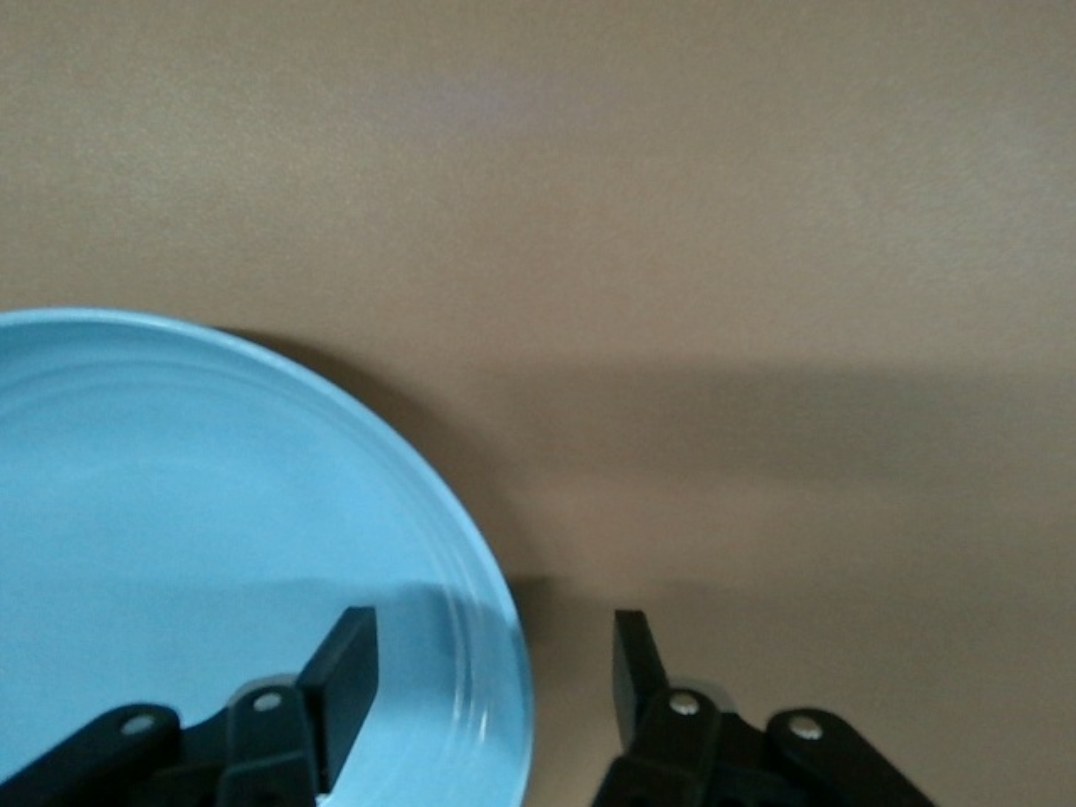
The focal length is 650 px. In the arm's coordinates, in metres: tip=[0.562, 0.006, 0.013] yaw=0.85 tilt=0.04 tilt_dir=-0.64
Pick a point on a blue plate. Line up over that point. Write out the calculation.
Blue plate: at (204, 500)
Spot straight below the gripper: (499, 642)
Error right in the picture ≈ -0.078 m
Error up in the picture ≈ 0.036 m
Picture right, in the arm's axes = (cos(yaw), sin(yaw)) = (cos(0.85), sin(0.85)) = (0.660, 0.751)
Picture up, in the arm's axes = (-sin(yaw), cos(yaw)) = (-0.751, 0.660)
Move = error right × picture right + error up × picture up = -0.078 × (0.660, 0.751) + 0.036 × (-0.751, 0.660) = (-0.079, -0.035) m
Target = tip + move = (0.562, 0.006) + (-0.079, -0.035) = (0.483, -0.029) m
Distance to move = √((-0.079)² + (-0.035)²) = 0.086 m
Lined up before the move (within 0.02 m)? 0.086 ≥ 0.02, so no
